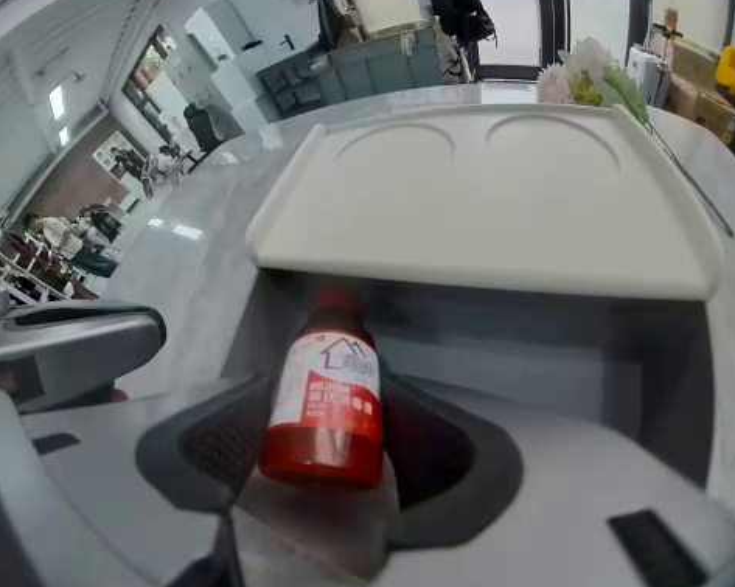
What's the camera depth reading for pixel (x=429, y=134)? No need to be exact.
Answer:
Around 5 in
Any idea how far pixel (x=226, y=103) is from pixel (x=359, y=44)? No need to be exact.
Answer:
Around 71 in
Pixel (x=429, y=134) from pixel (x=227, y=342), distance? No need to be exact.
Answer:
Around 9 in
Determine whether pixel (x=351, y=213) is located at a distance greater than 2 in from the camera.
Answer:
Yes
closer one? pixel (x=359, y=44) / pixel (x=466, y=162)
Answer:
Pixel (x=466, y=162)
